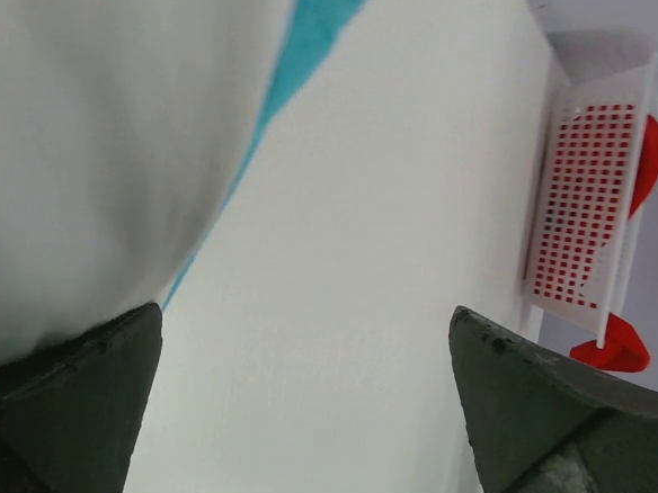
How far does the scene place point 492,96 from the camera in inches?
17.31

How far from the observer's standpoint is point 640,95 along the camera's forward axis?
1.783 feet

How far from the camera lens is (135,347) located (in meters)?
0.125

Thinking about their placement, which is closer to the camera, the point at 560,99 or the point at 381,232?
the point at 381,232

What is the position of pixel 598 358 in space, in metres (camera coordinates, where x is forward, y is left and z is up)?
(0.618, -0.339, -0.141)

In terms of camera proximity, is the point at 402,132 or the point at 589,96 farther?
the point at 589,96

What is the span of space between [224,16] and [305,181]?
0.085 metres

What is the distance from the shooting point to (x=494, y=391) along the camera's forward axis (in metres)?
0.112

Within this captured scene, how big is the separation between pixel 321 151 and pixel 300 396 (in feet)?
0.442

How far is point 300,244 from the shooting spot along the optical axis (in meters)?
0.246

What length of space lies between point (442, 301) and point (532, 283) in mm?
281

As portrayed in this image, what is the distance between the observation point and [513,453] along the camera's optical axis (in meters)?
0.102

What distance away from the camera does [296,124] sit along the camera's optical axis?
22.9cm

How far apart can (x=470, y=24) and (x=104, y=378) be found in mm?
367

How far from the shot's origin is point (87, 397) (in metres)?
0.099

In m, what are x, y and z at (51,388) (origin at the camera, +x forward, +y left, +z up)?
(0.085, 0.050, -0.026)

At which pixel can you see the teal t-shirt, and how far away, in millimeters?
(319, 12), 227 millimeters

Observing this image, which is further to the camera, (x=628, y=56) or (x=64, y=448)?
(x=628, y=56)
